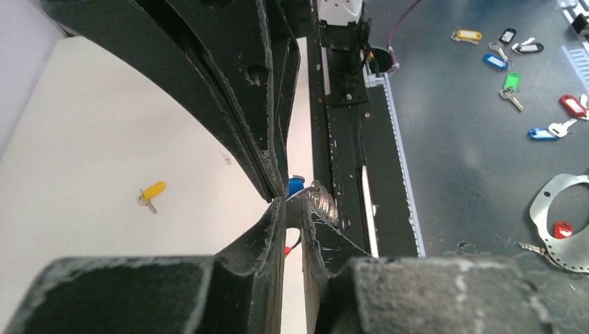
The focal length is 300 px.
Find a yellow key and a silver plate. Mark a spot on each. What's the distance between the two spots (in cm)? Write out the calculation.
Yellow key: at (471, 35), depth ≈ 61.3 cm
Silver plate: at (567, 250), depth ≈ 41.5 cm
Offset across the image ≈ 39.1 cm
Depth offset = 61.3 - 41.5 = 19.8 cm
Straight-line distance = √(offset across the image² + depth offset²) = √(39.1² + 19.8²) = 43.8 cm
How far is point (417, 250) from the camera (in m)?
0.452
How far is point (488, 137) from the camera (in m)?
0.516
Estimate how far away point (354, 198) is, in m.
0.505
